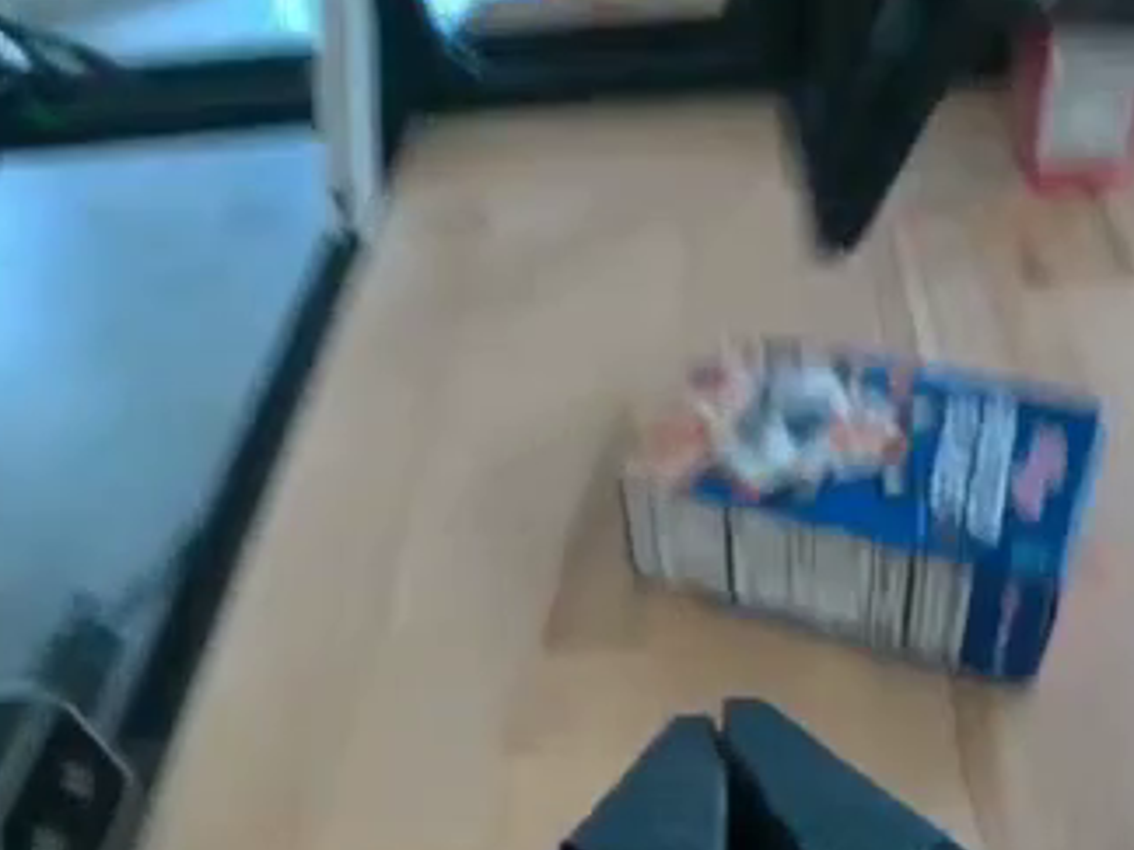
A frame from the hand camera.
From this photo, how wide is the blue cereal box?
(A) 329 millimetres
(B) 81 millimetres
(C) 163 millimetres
B
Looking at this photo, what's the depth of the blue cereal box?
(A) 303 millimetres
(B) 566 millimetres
A
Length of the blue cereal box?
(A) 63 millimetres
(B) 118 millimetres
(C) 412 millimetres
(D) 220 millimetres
B
